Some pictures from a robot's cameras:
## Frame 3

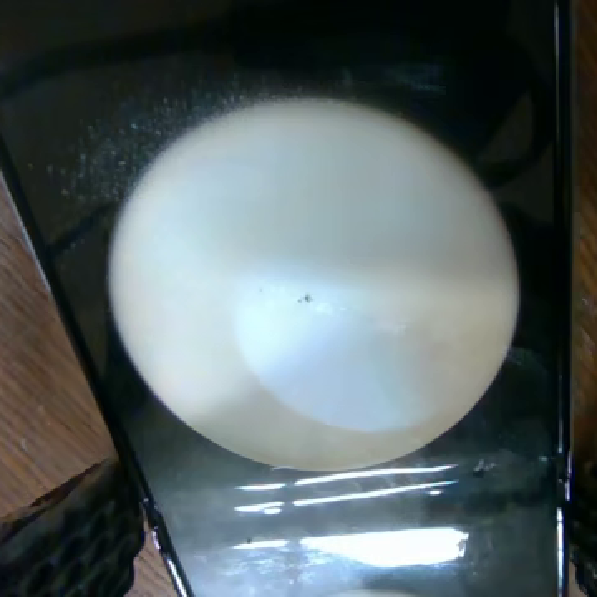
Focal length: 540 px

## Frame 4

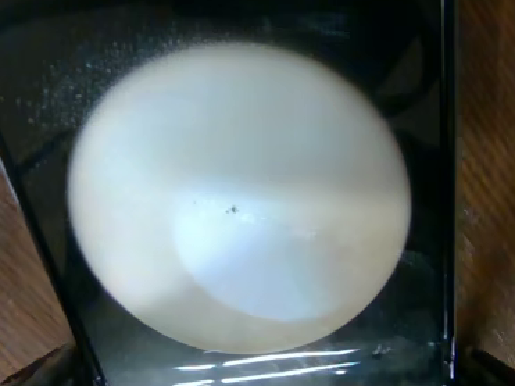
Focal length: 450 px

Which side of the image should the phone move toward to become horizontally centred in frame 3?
right

